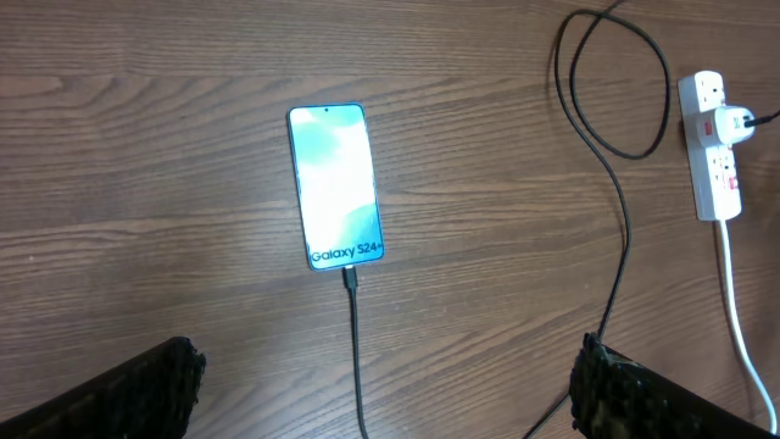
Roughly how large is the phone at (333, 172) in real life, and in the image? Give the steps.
Physical size ≈ 15.6 cm
Edge pixels: (324, 105), (347, 265)
Apparent size = √((347 − 324)² + (265 − 105)²) = 162 px
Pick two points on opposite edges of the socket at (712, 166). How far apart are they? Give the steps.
Physical size ≈ 20.4 cm
Edge pixels: (698, 71), (720, 219)
Apparent size = √((720 − 698)² + (219 − 71)²) = 150 px
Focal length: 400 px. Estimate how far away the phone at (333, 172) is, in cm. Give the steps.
Depth = focal length × physical size ÷ apparent size = 400 × 15.6 ÷ 162 = 38.5 cm
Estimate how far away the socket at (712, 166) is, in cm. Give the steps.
Depth = focal length × physical size ÷ apparent size = 400 × 20.4 ÷ 150 = 54.4 cm
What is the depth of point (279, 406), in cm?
36.8
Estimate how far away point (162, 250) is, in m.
0.342
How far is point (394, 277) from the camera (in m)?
0.409
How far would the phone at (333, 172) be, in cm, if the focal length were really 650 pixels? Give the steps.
Depth = focal length × physical size ÷ apparent size = 650 × 15.6 ÷ 162 = 62.6 cm
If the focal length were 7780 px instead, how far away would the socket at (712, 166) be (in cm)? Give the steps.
Depth = focal length × physical size ÷ apparent size = 7780 × 20.4 ÷ 150 = 1058.1 cm
